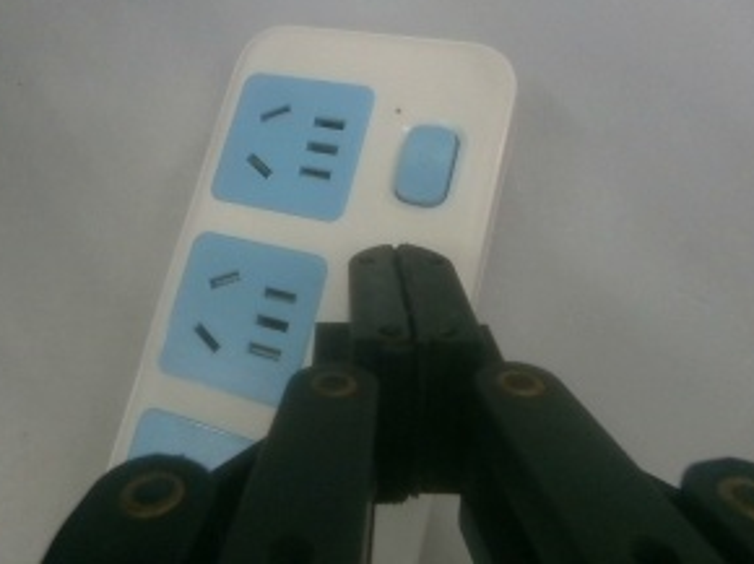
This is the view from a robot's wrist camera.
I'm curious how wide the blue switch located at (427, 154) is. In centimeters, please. 1.2 centimeters
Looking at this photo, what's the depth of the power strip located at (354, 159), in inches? 5.2 inches
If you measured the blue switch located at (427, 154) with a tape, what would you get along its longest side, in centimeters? 1.8 centimeters
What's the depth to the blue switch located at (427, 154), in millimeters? 126 millimeters
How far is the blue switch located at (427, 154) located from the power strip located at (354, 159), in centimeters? 1.7 centimeters
